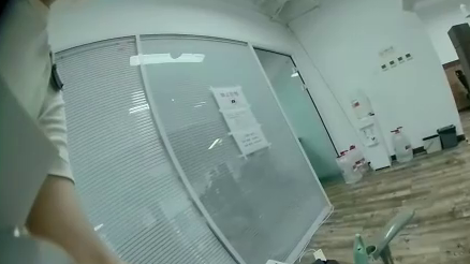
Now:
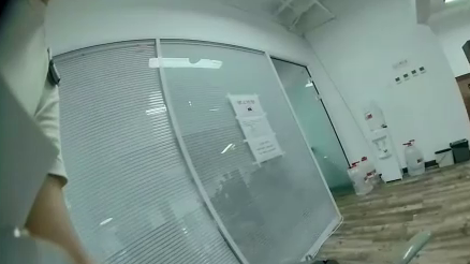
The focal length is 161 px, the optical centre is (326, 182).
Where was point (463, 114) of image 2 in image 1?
[450, 101]
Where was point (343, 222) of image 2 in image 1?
[334, 211]
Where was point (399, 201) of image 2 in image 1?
[388, 187]
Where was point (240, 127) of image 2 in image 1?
[225, 119]
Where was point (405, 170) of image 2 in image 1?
[393, 157]
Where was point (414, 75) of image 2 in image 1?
[401, 62]
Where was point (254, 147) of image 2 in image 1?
[240, 140]
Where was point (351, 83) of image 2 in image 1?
[337, 71]
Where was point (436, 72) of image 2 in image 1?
[422, 59]
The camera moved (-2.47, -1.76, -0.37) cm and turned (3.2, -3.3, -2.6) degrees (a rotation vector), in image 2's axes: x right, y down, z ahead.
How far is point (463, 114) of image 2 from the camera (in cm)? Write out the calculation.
Match in image 1: (450, 101)
Lens distortion: too large to triangulate
Estimated depth ≈ 191.8 cm
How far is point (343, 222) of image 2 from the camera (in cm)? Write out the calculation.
Match in image 1: (334, 211)
Lens distortion: small
Without the rotation = (334, 211) rotated by (-3.2, 3.3, 2.6) degrees = (342, 221)
Parallax in x = 342 - 343 = -1 px, too small to triangulate
Estimated depth ≈ 203.4 cm
